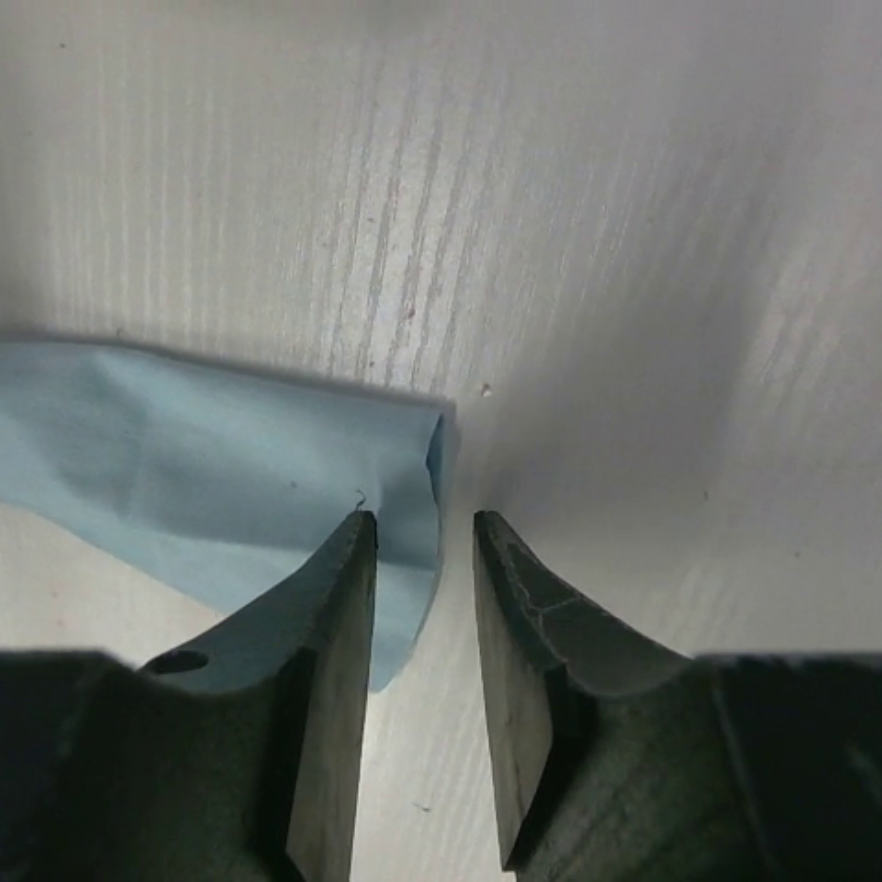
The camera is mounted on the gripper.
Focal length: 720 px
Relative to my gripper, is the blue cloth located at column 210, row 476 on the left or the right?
left

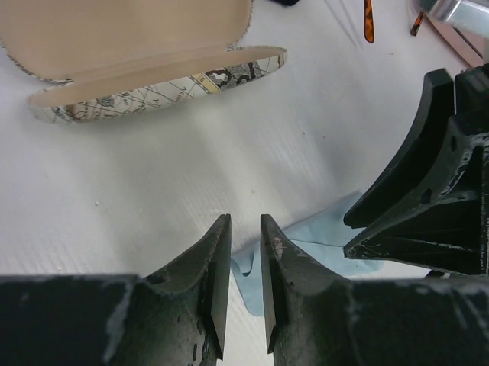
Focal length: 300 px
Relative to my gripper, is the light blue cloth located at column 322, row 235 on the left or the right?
right

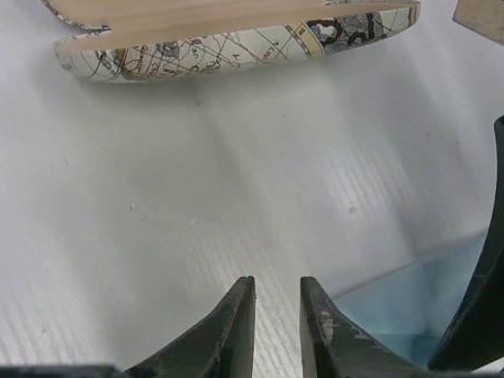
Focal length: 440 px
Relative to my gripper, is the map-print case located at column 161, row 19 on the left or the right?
left

